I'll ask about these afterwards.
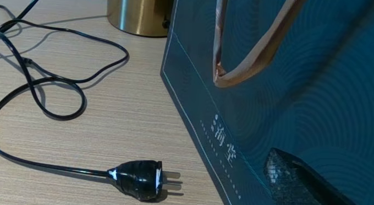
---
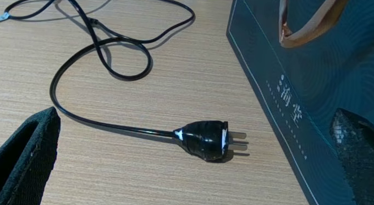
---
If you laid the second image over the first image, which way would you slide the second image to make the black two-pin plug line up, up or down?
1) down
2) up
1
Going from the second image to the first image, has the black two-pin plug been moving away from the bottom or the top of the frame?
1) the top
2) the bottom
1
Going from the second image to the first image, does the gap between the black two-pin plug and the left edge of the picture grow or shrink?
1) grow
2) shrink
2
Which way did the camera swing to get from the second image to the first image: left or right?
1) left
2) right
2
